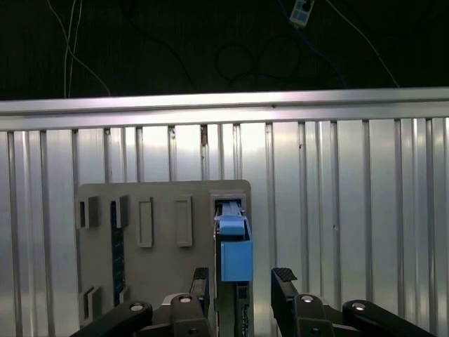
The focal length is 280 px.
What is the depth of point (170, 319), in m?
0.107
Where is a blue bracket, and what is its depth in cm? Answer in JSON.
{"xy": [236, 236], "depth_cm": 18.4}
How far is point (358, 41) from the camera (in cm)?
116.0
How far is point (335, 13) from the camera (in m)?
1.158
